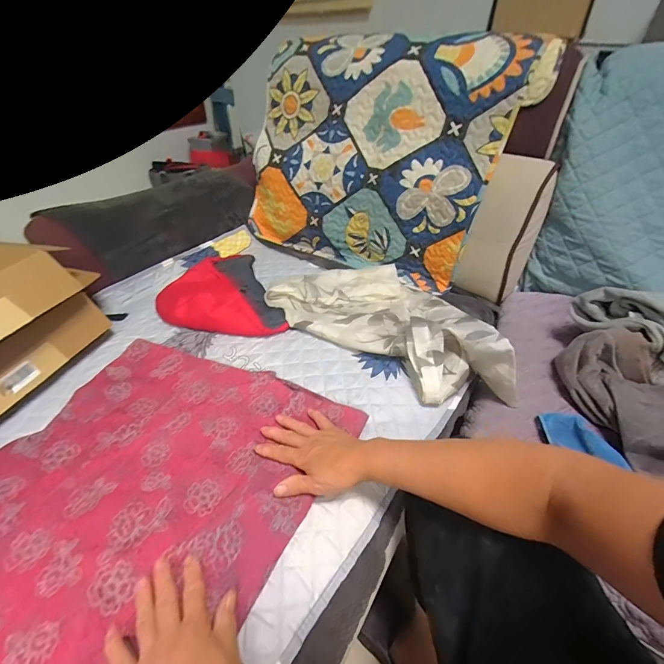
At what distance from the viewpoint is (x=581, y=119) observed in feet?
2.528

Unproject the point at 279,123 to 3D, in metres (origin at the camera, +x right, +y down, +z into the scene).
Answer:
(-0.165, -0.651, 1.098)

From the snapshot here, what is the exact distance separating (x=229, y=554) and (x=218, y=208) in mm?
984

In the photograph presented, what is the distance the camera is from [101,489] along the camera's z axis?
485mm

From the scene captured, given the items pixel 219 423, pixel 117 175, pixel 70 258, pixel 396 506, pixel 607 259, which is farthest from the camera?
pixel 117 175

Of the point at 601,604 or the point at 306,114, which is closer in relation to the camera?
the point at 601,604

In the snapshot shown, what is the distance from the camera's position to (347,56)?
3.144 ft

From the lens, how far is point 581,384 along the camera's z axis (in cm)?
58.4

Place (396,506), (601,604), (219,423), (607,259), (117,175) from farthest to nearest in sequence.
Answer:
1. (117,175)
2. (607,259)
3. (219,423)
4. (396,506)
5. (601,604)

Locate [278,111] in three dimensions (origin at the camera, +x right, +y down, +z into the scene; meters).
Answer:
(-0.168, -0.686, 1.093)

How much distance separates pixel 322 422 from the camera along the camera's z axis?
1.809ft

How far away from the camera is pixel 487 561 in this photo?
0.383 meters

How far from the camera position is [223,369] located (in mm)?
651

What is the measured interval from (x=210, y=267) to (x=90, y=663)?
766 millimetres

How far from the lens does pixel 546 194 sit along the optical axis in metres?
0.783

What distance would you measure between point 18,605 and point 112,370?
0.355 metres

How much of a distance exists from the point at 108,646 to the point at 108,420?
30.2 centimetres

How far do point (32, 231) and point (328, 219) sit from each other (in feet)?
2.535

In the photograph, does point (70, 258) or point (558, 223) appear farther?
point (70, 258)

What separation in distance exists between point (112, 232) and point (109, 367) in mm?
445

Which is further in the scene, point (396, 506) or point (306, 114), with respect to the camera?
point (306, 114)

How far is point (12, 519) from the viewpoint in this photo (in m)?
0.449

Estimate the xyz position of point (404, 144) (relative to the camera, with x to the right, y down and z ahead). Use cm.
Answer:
(18.3, -47.1, 88.5)
